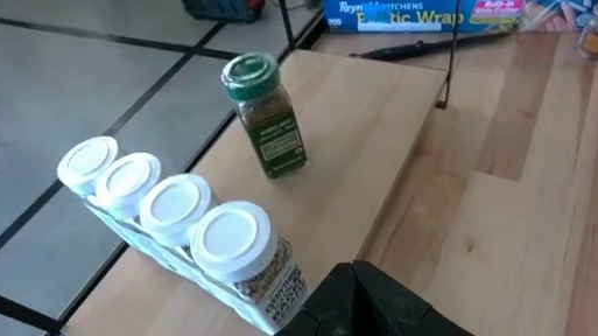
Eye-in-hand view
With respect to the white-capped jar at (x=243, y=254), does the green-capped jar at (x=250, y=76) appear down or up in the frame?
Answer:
up
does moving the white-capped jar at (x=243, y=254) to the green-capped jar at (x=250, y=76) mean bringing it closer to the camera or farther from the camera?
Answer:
farther
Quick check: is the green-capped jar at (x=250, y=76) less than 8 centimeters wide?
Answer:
yes
